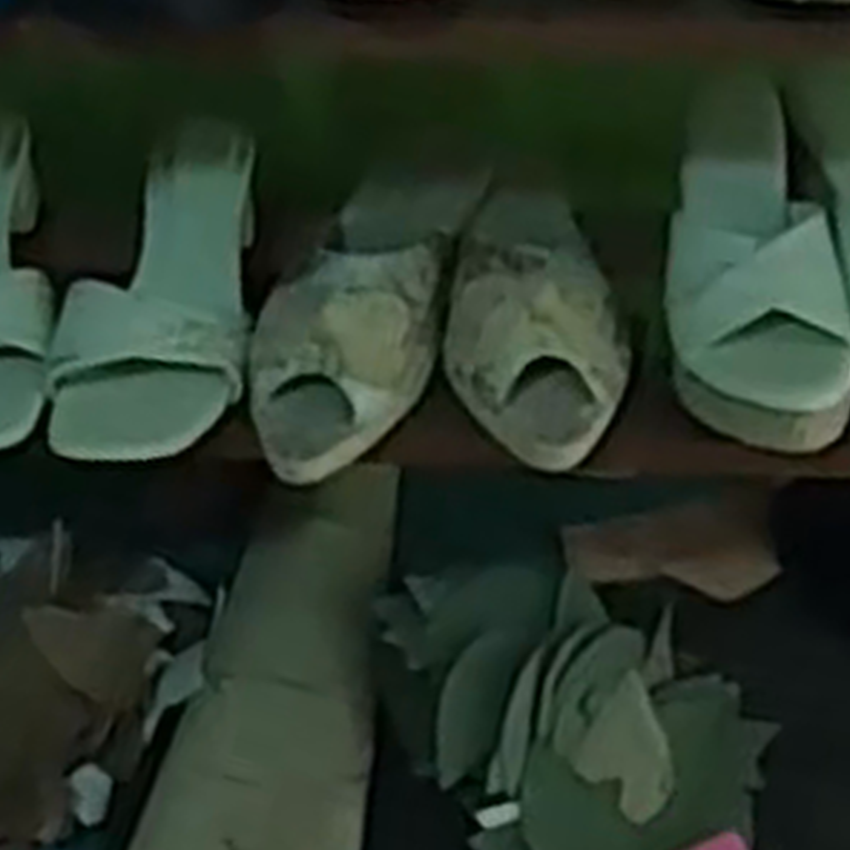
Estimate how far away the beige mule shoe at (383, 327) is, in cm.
99.9
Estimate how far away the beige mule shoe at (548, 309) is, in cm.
98.6
